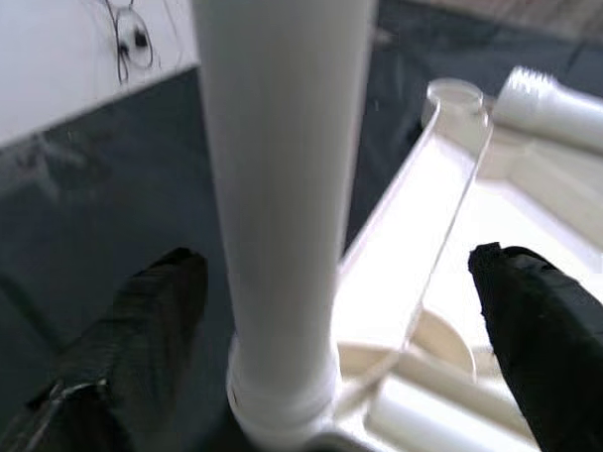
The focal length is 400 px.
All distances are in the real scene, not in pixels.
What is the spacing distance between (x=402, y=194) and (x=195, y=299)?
0.258 metres

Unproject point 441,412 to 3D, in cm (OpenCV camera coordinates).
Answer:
(6.7, 8.9, 19.1)

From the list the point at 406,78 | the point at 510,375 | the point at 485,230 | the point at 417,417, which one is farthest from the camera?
the point at 406,78

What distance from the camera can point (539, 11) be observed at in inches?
34.17

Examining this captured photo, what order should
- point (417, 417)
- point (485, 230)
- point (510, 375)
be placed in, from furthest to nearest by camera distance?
point (485, 230) → point (417, 417) → point (510, 375)

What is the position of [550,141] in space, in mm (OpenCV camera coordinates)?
(216, -73, 344)

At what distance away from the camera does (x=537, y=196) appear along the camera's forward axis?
1.096ft

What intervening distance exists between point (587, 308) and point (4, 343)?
0.300 metres

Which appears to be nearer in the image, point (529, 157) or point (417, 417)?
point (417, 417)

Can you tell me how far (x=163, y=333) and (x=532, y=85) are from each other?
38.2 centimetres

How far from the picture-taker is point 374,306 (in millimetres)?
244

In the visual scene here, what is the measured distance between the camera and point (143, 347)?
0.224 feet

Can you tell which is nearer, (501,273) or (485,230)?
(501,273)

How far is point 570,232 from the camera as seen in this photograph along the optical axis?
31.2cm

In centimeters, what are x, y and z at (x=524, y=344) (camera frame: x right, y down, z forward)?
(4.4, 2.3, 7.9)

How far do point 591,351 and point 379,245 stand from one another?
0.221 metres

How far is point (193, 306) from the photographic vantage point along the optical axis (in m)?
0.093

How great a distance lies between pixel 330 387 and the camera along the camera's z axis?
189 millimetres

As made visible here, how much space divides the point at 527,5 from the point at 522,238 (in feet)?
2.692

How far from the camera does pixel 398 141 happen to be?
0.409 meters

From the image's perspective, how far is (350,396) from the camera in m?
0.198

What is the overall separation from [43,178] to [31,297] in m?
0.134

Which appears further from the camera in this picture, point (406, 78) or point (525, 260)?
point (406, 78)
